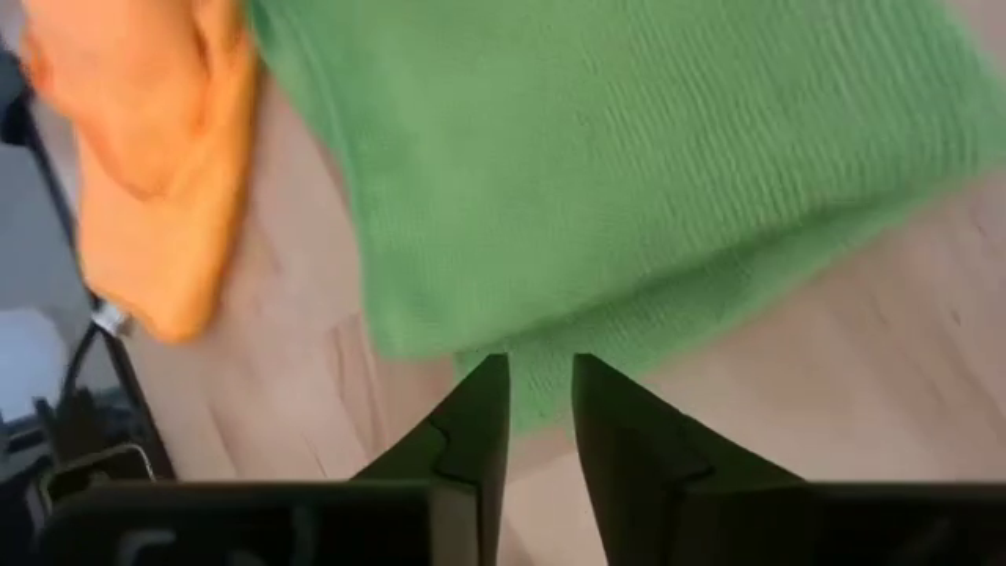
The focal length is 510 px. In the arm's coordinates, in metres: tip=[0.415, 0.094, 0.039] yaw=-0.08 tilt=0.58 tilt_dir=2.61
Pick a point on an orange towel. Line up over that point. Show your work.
Orange towel: at (142, 65)
Where the gripper would land: (612, 333)
Gap right in the picture ≈ -0.187 m
Gap up in the picture ≈ 0.096 m
Picture right, in the arm's axes = (cos(yaw), sin(yaw)) = (cos(-0.08), sin(-0.08)) = (0.997, -0.080)
Picture up, in the arm's axes = (-sin(yaw), cos(yaw)) = (0.080, 0.997)
Move = gap right × picture right + gap up × picture up = -0.187 × (0.997, -0.080) + 0.096 × (0.080, 0.997) = (-0.179, 0.111) m
Goal = tip + move = (0.415, 0.094) + (-0.179, 0.111) = (0.236, 0.205) m
Length of the move = √((-0.179)² + 0.111²) = 0.211 m
Lined up before moving (within 0.02 m)? 0.211 ≥ 0.02, so no
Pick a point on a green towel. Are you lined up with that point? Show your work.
Green towel: at (620, 158)
Where the gripper would land: (612, 333)
Gap right in the picture ≈ 0.002 m
Gap up in the picture ≈ 0.049 m
Picture right, in the arm's axes = (cos(yaw), sin(yaw)) = (cos(-0.08), sin(-0.08)) = (0.997, -0.080)
Picture up, in the arm's axes = (-sin(yaw), cos(yaw)) = (0.080, 0.997)
Move = gap right × picture right + gap up × picture up = 0.002 × (0.997, -0.080) + 0.049 × (0.080, 0.997) = (0.006, 0.049) m
Goal = tip + move = (0.415, 0.094) + (0.006, 0.049) = (0.421, 0.143) m
Length of the move = √(0.006² + 0.049²) = 0.049 m
Lined up (within 0.02 m)? 0.049 ≥ 0.02, so no
